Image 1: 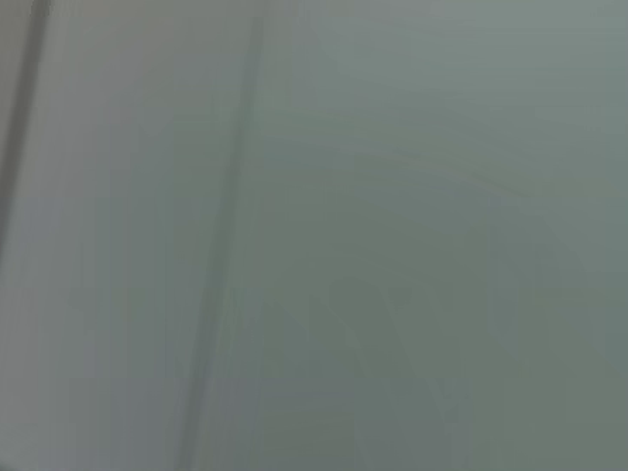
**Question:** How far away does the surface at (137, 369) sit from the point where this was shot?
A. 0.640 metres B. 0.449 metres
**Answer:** A

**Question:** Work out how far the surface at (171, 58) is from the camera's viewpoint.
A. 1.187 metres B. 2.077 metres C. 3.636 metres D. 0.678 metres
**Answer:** D

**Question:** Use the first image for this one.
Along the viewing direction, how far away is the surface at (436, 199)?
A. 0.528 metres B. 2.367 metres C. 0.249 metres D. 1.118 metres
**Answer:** A

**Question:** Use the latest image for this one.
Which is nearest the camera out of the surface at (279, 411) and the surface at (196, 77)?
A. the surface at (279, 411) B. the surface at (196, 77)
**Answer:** A

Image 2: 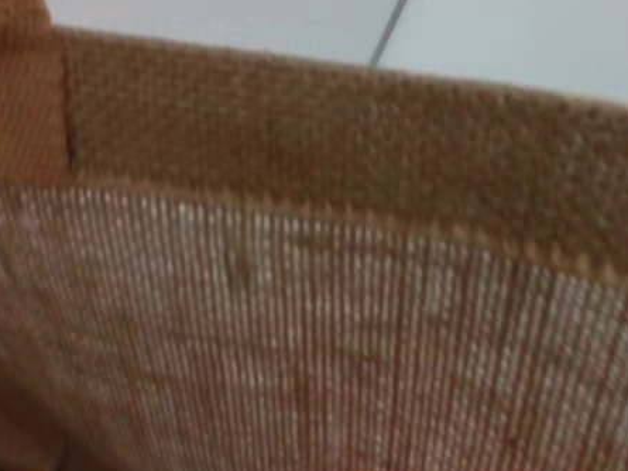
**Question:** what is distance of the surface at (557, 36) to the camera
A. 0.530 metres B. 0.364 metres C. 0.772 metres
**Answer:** A

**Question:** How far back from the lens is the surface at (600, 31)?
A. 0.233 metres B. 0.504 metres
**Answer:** B

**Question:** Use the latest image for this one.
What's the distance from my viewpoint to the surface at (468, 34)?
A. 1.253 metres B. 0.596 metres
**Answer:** B

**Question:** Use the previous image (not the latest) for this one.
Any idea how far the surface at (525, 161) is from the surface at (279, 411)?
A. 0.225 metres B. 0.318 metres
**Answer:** A

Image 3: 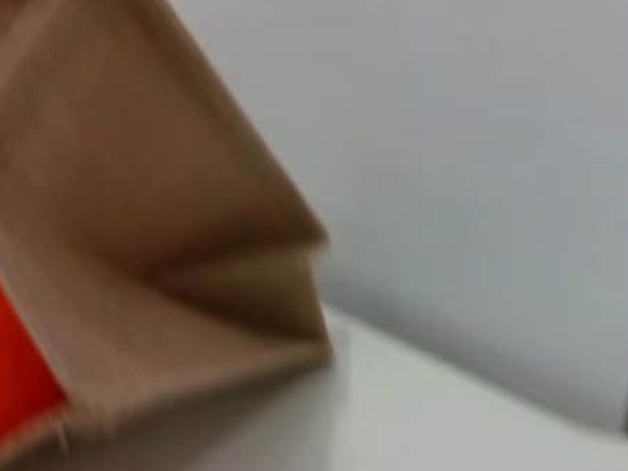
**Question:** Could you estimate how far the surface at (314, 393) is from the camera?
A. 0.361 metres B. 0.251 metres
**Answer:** A

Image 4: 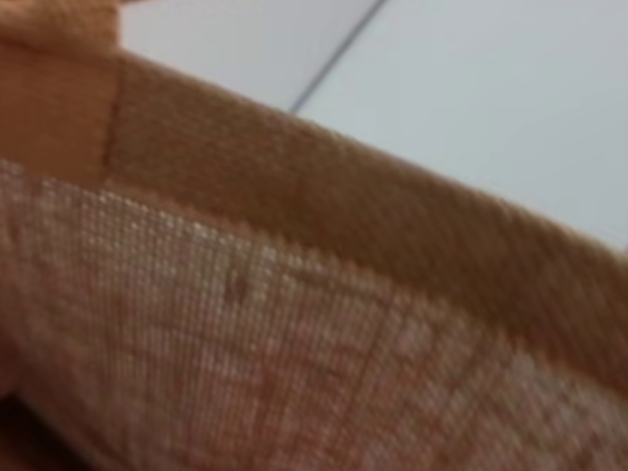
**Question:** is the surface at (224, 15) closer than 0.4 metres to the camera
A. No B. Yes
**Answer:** A

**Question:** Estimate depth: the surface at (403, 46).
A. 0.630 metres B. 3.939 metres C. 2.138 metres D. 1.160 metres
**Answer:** A

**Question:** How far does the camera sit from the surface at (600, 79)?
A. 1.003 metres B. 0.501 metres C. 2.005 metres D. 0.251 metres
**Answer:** B

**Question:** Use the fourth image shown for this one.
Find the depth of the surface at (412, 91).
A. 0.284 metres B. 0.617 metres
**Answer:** B

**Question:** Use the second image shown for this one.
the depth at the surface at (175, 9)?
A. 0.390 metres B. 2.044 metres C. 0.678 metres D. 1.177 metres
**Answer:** C

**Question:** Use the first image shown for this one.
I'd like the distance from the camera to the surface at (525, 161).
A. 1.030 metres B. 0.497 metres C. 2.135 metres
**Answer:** B

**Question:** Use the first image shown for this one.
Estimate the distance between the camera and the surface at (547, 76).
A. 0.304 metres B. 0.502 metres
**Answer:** B

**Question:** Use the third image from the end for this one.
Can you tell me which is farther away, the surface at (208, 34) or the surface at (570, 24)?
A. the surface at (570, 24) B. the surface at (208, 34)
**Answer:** B

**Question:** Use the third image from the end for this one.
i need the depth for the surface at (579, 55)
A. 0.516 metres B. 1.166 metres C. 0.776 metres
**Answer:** A

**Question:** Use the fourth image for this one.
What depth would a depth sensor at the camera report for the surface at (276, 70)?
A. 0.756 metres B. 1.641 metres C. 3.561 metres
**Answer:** A

